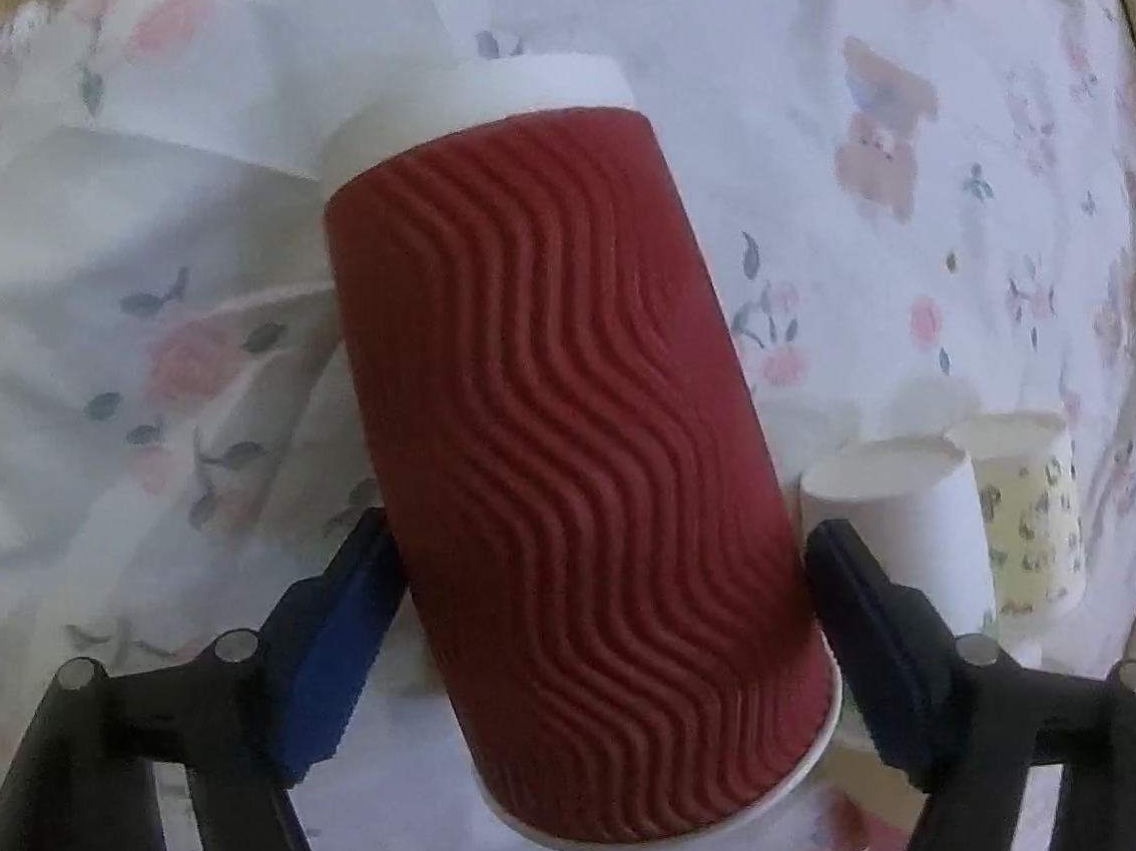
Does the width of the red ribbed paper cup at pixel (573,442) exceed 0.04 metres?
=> Yes
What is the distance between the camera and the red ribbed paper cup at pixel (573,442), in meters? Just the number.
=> 0.080
